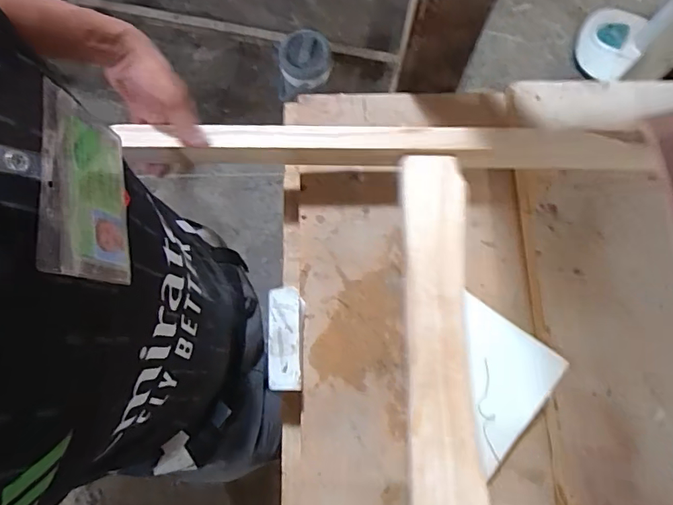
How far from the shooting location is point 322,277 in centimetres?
64.5

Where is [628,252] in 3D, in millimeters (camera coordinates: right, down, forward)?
(384, 1, 628)

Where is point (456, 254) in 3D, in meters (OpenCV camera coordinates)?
(0.143, 0.002, 0.569)

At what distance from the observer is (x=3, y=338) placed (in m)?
0.234

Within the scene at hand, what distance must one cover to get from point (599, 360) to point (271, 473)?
107.0 cm

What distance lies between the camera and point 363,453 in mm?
590

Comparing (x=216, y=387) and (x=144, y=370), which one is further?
(x=216, y=387)

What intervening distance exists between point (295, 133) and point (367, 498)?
0.452 m

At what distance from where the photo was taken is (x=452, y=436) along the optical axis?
20.17 inches

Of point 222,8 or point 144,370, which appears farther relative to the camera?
point 222,8

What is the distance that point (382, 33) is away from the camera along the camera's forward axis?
1.795 meters

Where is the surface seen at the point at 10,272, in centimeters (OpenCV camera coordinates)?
(-15.8, 1.0, 23.4)

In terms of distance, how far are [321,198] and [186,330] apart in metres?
0.312

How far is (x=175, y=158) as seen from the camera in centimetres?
62.4

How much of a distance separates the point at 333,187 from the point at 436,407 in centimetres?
33.2

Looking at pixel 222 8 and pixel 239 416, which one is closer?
pixel 239 416

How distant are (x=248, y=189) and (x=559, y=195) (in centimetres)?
112.0

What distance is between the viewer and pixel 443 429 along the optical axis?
51.4 centimetres

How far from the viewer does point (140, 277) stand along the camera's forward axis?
1.156 feet

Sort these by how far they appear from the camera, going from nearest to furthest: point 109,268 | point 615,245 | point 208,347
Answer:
point 109,268, point 208,347, point 615,245

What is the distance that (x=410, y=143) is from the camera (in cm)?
60.3

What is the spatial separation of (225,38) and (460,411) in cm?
155.6

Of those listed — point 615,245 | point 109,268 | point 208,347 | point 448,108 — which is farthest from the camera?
point 448,108
